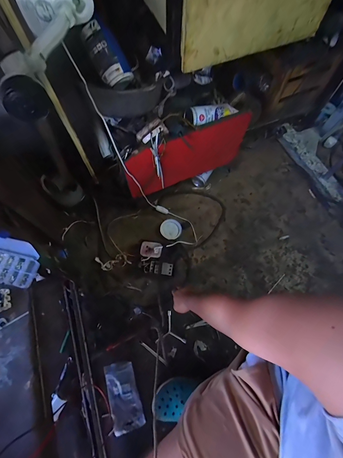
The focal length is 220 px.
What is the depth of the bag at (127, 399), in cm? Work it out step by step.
Edges: (115, 363), (131, 431)
Actual span parallel to the image plane: about 23.1 cm
Span in pixels = sqrt((131 - 115)^2 + (431 - 363)^2) = 70 px
Distance = focal length * actual span / span in pixels = 220 * 23.1 / 70 = 72.6 cm
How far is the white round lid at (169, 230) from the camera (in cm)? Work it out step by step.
Edges: (159, 229), (182, 229)
Actual span parallel to the image plane: about 9.8 cm
Span in pixels = 182 - 159 = 23 px
Distance = focal length * actual span / span in pixels = 220 * 9.8 / 23 = 93.7 cm
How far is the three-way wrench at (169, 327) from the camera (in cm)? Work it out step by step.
Edges: (168, 311), (185, 343)
Actual span parallel to the image plane: about 13.5 cm
Span in pixels = sqrt((185 - 168)^2 + (343 - 311)^2) = 36 px
Distance = focal length * actual span / span in pixels = 220 * 13.5 / 36 = 82.5 cm
